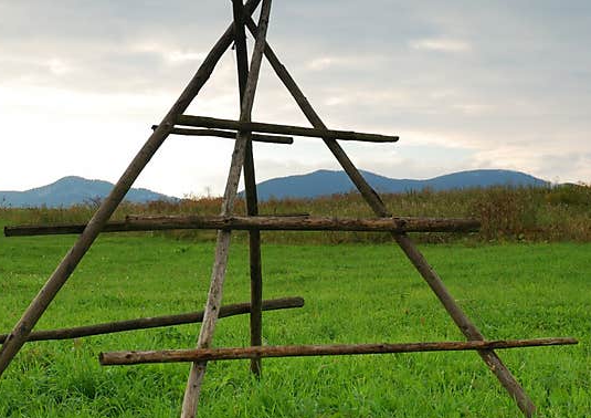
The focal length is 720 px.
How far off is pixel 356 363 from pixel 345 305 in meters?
4.96

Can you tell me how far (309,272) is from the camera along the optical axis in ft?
61.4

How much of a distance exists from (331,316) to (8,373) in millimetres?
5352

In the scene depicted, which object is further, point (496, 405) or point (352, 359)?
point (352, 359)

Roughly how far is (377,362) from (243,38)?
12.4 feet

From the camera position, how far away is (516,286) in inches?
587

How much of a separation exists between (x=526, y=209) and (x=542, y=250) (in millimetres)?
5207

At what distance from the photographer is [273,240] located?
89.1ft

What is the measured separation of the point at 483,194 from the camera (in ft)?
96.6

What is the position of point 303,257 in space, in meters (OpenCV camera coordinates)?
(0.25, 1.50, 22.61)

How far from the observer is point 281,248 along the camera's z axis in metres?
25.0

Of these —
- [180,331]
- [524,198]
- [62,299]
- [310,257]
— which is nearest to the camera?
[180,331]

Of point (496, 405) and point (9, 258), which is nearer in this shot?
point (496, 405)

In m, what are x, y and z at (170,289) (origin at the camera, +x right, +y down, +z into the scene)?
(-2.81, 1.82, 16.58)

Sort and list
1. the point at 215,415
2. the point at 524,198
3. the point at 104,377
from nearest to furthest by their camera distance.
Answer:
the point at 215,415 → the point at 104,377 → the point at 524,198

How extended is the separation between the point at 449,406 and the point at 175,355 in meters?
2.46

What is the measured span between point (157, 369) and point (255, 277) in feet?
4.53

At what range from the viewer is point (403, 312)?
1208 centimetres

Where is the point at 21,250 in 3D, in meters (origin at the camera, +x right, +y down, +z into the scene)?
(-9.73, 1.50, 26.57)

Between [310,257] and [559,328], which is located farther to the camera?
[310,257]

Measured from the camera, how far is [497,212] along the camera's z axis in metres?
25.0

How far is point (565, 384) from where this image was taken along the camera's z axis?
278 inches

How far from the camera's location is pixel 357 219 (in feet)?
19.1
